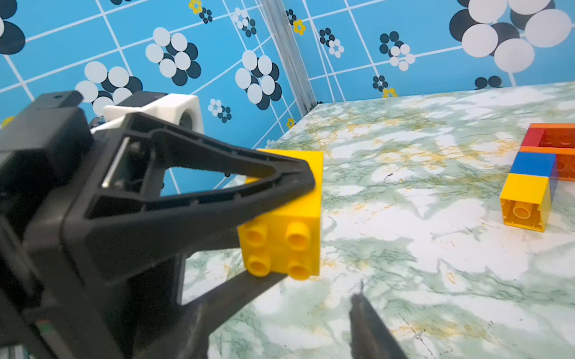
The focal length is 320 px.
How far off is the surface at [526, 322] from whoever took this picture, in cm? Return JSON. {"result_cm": 26.2}
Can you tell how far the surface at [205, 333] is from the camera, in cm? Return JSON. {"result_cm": 9.2}
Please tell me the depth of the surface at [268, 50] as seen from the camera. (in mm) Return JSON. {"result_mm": 765}
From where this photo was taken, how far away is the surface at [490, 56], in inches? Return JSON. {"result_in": 22.3}
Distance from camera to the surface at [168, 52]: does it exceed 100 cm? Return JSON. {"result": false}
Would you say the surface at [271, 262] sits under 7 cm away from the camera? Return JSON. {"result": false}
